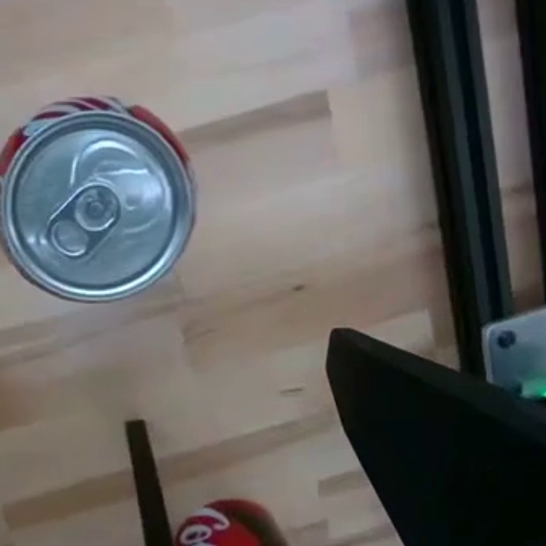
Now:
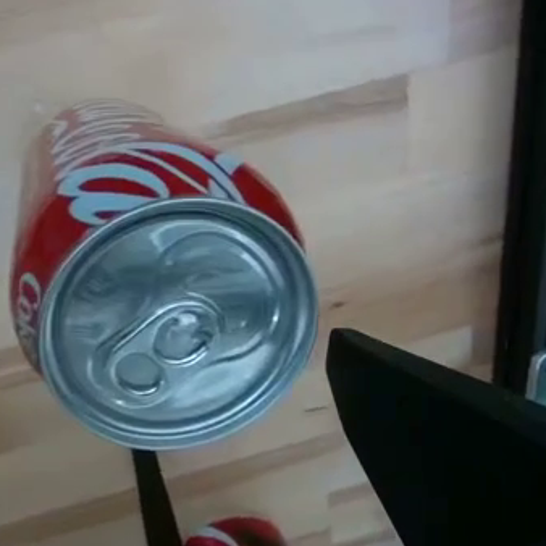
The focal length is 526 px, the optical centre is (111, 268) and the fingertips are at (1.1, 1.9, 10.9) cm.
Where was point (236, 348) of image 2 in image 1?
[137, 226]
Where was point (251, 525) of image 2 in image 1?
[243, 507]
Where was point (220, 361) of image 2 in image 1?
[128, 235]
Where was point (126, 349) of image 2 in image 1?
[58, 219]
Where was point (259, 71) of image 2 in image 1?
[201, 91]
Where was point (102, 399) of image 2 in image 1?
[46, 259]
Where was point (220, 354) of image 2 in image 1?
[127, 229]
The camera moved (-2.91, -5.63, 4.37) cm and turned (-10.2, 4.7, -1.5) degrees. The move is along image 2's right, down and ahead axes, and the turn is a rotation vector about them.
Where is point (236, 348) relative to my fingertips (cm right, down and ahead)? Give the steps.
Same point in image 1: (137, 226)
Lens distortion: small
Corrected for the turn = (137, 226) rotated by (10.2, -4.7, 1.5) degrees = (96, 130)
Shift in y = 130 − 348 = -218 px
Pixels from centre = 130 − 268 = -138 px
Depth = (focal length × move down − pixels from centre × move ahead) / shift = (526 × (-5.63) − (-138) × 4.37) / (-218) = (-2961.38 − (-603.06)) / (-218) = -2358.32 / (-218) = 10.8 cm
Right of the camera = (x − centre x) × depth / focal length = (236 − 111) × 10.8 / 526 = 2.6 cm
Down from the camera = (y − centre y) × depth / focal length = (348 − 268) × 10.8 / 526 = 1.6 cm
Offset = (right, down, depth) − fingertips = (2.6, 1.6, 10.8) − (1.1, 1.9, 10.9) = (1.5, -0.3, -0.1) cm
Between the fingers? yes
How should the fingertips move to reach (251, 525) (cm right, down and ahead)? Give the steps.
Same point in image 1: (243, 507)
Lens distortion: small
Corrected for the turn = (243, 507) rotated by (10.2, -4.7, 1.5) degrees = (187, 401)
Shift in y = 401 − 525 = -124 px
Pixels from centre = 401 − 268 = 133 px
Depth = (focal length × move down − pixels from centre × move ahead) / shift = (526 × (-5.63) − 133 × 4.37) / (-124) = (-2961.38 − 581.21) / (-124) = -3542.59 / (-124) = 28.6 cm
Right of the camera ≈ 7.7 cm
Down from the camera ≈ 14.1 cm
Offset = (right, down, depth) − fingertips = (7.7, 14.1, 28.6) − (1.1, 1.9, 10.9) = (6.6, 12.2, 17.7) cm
Between the fingers? no
